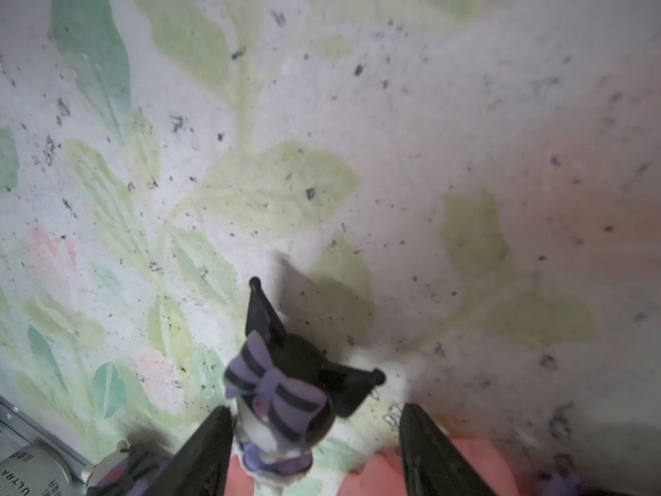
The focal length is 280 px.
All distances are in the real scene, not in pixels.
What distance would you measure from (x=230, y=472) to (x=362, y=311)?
120mm

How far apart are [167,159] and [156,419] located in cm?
14.0

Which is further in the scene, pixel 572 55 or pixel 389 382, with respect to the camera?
pixel 389 382

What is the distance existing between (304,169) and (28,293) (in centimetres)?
18.6

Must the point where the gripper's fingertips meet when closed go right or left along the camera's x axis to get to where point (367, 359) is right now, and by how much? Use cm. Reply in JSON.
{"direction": "right", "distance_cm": 1.9}

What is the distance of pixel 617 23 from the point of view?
6.2 centimetres

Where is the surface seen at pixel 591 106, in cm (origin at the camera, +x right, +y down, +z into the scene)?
(5.8, -2.9, 6.7)

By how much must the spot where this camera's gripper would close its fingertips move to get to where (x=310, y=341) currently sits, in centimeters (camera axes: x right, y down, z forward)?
(-0.2, -2.1, 1.4)

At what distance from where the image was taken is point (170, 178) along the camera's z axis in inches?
4.02

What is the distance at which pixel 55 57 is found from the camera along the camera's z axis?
10.1 centimetres

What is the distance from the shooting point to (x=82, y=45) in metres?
0.096

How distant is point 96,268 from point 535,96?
17.7cm

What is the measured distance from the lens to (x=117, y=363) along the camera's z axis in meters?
0.147

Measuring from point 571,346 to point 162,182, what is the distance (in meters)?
0.143

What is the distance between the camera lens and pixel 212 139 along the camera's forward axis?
93 mm

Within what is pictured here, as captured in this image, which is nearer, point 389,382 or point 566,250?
point 566,250

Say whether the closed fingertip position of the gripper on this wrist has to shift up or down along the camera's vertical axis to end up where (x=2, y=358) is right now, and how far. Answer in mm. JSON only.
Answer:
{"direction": "down", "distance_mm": 20}

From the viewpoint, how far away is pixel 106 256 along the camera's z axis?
0.406 ft

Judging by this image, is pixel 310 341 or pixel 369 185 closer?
pixel 369 185

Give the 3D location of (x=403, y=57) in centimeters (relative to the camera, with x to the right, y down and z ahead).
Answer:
(1.8, -4.5, 7.3)

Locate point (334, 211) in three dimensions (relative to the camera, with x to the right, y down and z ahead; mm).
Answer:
(1, -10, 89)

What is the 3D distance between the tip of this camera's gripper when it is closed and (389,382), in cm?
3.0

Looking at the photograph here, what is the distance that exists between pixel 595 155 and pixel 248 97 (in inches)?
3.60

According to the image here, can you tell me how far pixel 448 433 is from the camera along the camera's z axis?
0.100 meters

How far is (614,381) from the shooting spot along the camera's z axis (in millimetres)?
81
